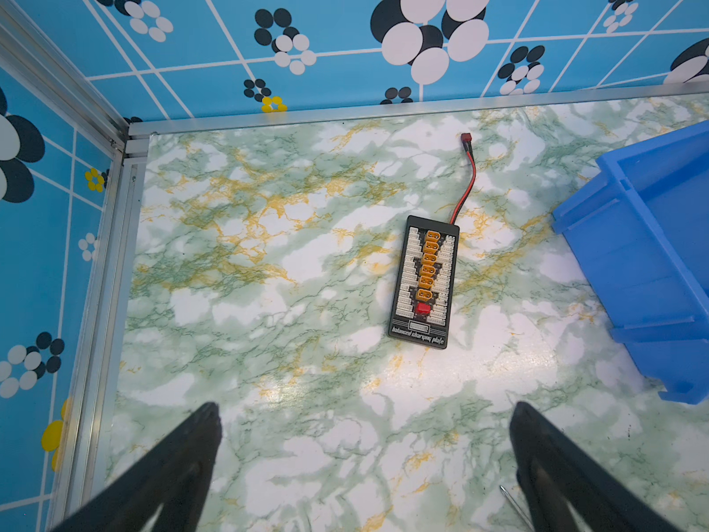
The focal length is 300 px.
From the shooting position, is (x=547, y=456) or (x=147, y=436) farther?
(x=147, y=436)

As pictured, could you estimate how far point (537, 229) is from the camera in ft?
1.293

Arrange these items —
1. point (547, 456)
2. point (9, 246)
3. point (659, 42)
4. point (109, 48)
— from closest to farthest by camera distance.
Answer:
point (547, 456), point (9, 246), point (109, 48), point (659, 42)

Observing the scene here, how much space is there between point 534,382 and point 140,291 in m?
0.467

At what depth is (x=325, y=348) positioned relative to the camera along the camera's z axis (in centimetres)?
34.7

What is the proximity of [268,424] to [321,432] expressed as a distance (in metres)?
0.058

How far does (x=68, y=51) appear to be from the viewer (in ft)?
1.094

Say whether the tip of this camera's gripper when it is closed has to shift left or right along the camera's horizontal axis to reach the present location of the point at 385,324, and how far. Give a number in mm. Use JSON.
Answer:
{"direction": "right", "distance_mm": 37}

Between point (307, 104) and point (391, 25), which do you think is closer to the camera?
point (391, 25)

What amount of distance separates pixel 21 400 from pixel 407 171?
48.9 centimetres

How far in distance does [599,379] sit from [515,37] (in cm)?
42.4

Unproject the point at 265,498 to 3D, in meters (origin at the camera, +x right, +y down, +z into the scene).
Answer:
(-0.089, 0.217, 0.310)

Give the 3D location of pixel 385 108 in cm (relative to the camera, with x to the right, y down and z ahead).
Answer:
(4.9, -22.9, 45.1)

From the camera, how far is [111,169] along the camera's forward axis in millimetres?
432

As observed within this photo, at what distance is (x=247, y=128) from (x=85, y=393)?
36.1 cm

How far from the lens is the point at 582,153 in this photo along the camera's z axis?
1.408ft

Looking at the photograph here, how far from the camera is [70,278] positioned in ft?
1.204

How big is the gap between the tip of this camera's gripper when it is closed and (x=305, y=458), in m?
0.268

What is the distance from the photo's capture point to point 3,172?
0.303 m

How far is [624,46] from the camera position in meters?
0.428

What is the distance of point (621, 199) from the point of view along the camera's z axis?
29.2cm

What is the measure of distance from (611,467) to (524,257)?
0.227 meters

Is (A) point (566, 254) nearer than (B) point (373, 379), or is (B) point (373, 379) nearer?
(B) point (373, 379)

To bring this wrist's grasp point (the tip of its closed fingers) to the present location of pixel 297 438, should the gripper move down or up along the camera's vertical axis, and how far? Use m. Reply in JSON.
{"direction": "down", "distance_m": 0.124}

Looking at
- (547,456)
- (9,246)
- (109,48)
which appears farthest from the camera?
(109,48)

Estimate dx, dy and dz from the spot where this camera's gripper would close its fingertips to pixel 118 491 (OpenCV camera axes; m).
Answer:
(-0.051, -0.001, -0.032)

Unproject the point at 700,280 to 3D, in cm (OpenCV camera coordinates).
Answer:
(43.4, 1.7, 36.9)
